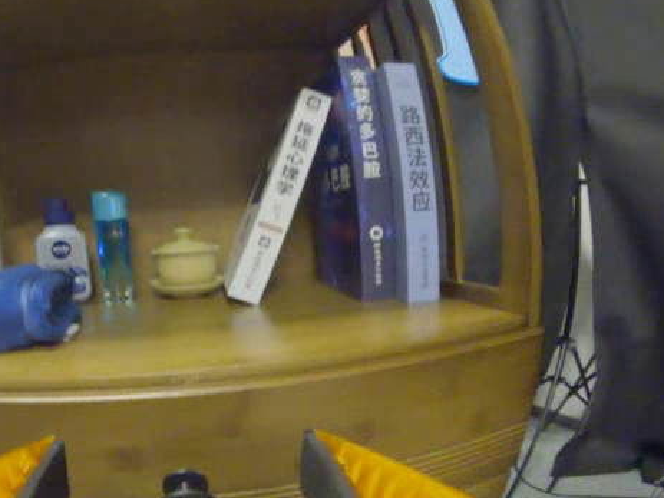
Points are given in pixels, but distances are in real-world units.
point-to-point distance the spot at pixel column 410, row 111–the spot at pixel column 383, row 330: 233 mm.
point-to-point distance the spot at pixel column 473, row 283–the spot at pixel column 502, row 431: 157 mm.
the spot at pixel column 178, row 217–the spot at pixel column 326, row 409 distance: 404 mm.
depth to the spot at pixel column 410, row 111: 427 mm.
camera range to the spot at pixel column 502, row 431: 338 mm.
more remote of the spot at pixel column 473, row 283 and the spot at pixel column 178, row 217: The spot at pixel column 178, row 217.
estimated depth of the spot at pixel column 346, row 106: 445 mm.
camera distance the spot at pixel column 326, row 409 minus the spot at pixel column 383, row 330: -66 mm.
